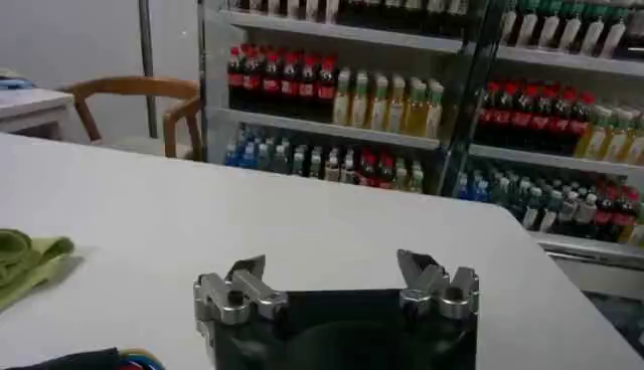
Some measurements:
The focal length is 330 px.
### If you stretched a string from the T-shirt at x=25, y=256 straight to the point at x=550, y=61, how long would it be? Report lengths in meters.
1.463

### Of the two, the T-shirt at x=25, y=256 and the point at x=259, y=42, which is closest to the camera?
T-shirt at x=25, y=256

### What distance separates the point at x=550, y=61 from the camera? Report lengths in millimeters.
1157

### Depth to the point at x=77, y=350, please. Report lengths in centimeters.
27.0

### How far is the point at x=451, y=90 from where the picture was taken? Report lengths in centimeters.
124.4

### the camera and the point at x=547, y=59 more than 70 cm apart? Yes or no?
Yes

